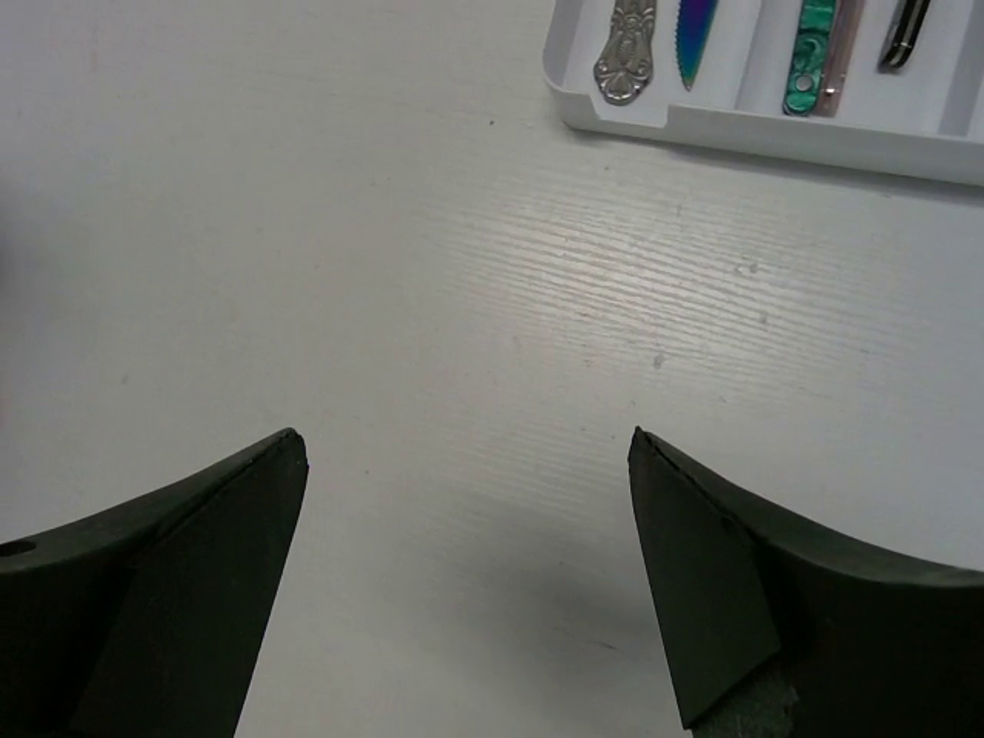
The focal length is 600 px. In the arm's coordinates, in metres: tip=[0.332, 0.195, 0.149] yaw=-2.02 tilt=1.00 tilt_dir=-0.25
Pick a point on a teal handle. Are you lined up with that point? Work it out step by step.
Teal handle: at (811, 62)
Going straight down, the gripper lands at: (562, 438)
Gap right in the image ≈ 0.106 m
Gap up in the image ≈ 0.155 m
Image right, in the arm's axes = (cos(yaw), sin(yaw)) = (cos(-2.02), sin(-2.02)) = (-0.434, -0.901)
Image up, in the arm's axes = (-sin(yaw), cos(yaw)) = (0.901, -0.434)
Move = gap right × image right + gap up × image up = 0.106 × (-0.434, -0.901) + 0.155 × (0.901, -0.434) = (0.094, -0.163) m
Target = tip + move = (0.332, 0.195) + (0.094, -0.163) = (0.426, 0.032) m
Distance to move = √(0.094² + (-0.163)²) = 0.188 m
Lined up (within 0.02 m)? 0.188 ≥ 0.02, so no
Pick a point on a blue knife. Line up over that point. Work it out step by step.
Blue knife: at (697, 31)
Going straight down, the gripper lands at: (562, 438)
Gap right in the image ≈ 0.062 m
Gap up in the image ≈ 0.178 m
Image right, in the arm's axes = (cos(yaw), sin(yaw)) = (cos(-2.02), sin(-2.02)) = (-0.434, -0.901)
Image up, in the arm's axes = (-sin(yaw), cos(yaw)) = (0.901, -0.434)
Move = gap right × image right + gap up × image up = 0.062 × (-0.434, -0.901) + 0.178 × (0.901, -0.434) = (0.133, -0.133) m
Target = tip + move = (0.332, 0.195) + (0.133, -0.133) = (0.465, 0.062) m
Distance to move = √(0.133² + (-0.133)²) = 0.188 m
Lined up before the move (within 0.02 m)? 0.188 ≥ 0.02, so no
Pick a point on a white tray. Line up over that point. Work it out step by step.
White tray: at (769, 131)
Going straight down, the gripper lands at: (562, 438)
Gap right in the image ≈ 0.087 m
Gap up in the image ≈ 0.122 m
Image right, in the arm's axes = (cos(yaw), sin(yaw)) = (cos(-2.02), sin(-2.02)) = (-0.434, -0.901)
Image up, in the arm's axes = (-sin(yaw), cos(yaw)) = (0.901, -0.434)
Move = gap right × image right + gap up × image up = 0.087 × (-0.434, -0.901) + 0.122 × (0.901, -0.434) = (0.072, -0.131) m
Target = tip + move = (0.332, 0.195) + (0.072, -0.131) = (0.404, 0.064) m
Distance to move = √(0.072² + (-0.131)²) = 0.149 m
Lined up before the move (within 0.02 m)? 0.149 ≥ 0.02, so no
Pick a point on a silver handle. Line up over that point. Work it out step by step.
Silver handle: at (628, 46)
Going straight down, the gripper lands at: (562, 438)
Gap right in the image ≈ 0.032 m
Gap up in the image ≈ 0.176 m
Image right, in the arm's axes = (cos(yaw), sin(yaw)) = (cos(-2.02), sin(-2.02)) = (-0.434, -0.901)
Image up, in the arm's axes = (-sin(yaw), cos(yaw)) = (0.901, -0.434)
Move = gap right × image right + gap up × image up = 0.032 × (-0.434, -0.901) + 0.176 × (0.901, -0.434) = (0.145, -0.105) m
Target = tip + move = (0.332, 0.195) + (0.145, -0.105) = (0.477, 0.090) m
Distance to move = √(0.145² + (-0.105)²) = 0.179 m
Lined up before the move (within 0.02 m)? 0.179 ≥ 0.02, so no
